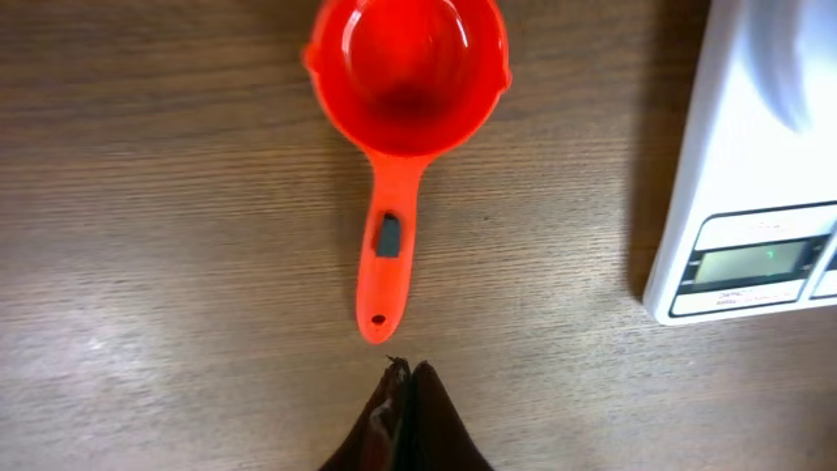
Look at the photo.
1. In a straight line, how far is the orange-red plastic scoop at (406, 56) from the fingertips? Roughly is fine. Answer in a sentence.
The gap between the jaw tips and the orange-red plastic scoop at (406, 56) is about 11 cm.
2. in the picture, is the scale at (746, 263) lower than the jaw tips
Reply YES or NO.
NO.
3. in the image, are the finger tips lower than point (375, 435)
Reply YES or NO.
NO.
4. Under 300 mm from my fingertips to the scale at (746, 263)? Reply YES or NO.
YES
